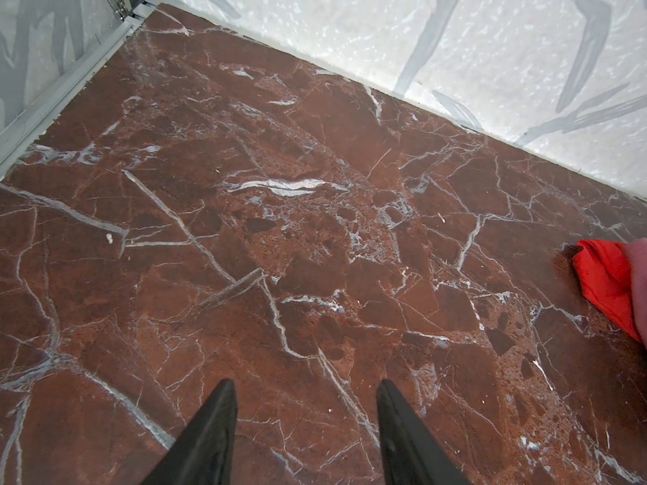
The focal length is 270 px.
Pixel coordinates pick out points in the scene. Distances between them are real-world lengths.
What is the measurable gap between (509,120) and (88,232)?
52.9cm

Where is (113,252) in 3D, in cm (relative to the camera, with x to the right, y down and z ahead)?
(-16.9, 0.8, 21.1)

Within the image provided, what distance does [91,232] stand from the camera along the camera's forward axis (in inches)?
8.35

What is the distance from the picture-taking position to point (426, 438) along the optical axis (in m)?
0.07

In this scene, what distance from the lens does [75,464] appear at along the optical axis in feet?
0.53

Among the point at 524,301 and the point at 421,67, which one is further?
the point at 421,67

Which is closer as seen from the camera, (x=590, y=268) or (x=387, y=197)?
(x=387, y=197)

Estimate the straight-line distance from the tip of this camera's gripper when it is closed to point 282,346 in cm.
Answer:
13.1

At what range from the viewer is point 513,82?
0.37 m

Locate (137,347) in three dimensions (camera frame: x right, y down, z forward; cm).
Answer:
(-13.5, 7.2, 19.2)

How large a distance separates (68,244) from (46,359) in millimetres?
79

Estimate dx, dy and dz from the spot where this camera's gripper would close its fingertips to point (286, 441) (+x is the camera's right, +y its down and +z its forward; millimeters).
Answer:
(-22, 84, 101)

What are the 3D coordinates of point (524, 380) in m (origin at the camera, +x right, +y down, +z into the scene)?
(0.188, 0.121, 0.265)

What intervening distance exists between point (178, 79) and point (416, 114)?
297 mm

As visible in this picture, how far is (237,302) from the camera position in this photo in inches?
8.74

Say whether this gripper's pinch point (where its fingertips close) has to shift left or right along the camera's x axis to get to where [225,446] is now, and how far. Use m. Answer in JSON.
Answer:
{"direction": "left", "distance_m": 0.025}

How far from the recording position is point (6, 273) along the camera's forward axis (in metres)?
0.19

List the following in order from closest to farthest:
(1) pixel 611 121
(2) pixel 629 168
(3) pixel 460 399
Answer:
(3) pixel 460 399 → (1) pixel 611 121 → (2) pixel 629 168

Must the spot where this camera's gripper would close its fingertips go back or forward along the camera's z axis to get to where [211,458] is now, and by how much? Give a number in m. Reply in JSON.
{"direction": "back", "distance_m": 0.021}

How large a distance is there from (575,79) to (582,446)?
1.260ft

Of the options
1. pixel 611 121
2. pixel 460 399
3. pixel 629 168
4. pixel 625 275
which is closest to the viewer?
pixel 460 399

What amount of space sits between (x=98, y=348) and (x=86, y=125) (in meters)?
0.19

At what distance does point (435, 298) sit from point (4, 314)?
1.130ft

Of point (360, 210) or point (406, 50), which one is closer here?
point (360, 210)

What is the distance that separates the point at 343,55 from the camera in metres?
0.38

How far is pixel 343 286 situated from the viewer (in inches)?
9.94

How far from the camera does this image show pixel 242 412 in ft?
0.64
